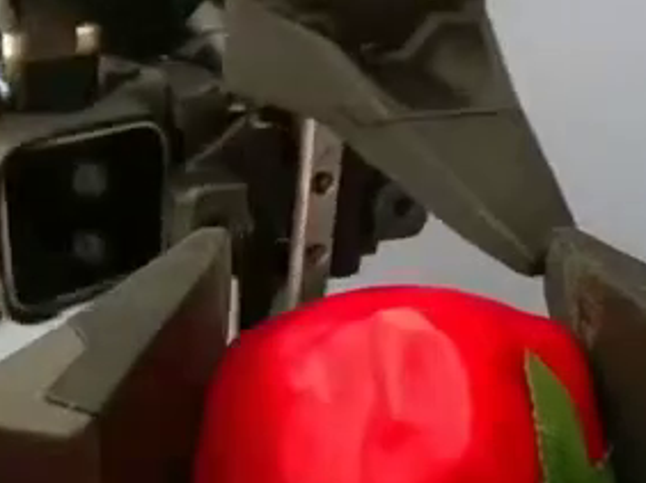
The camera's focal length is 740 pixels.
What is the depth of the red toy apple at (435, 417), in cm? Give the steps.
Real span ≈ 4.6 cm
Edge pixels: (205, 417), (599, 417)
Span in the image = 599 - 205 = 394 px
Distance from the camera = focal length × real span / span in the image = 740 × 4.6 / 394 = 8.6 cm
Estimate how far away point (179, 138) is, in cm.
19.3
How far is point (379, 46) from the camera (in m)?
0.16
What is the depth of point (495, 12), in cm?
51.2
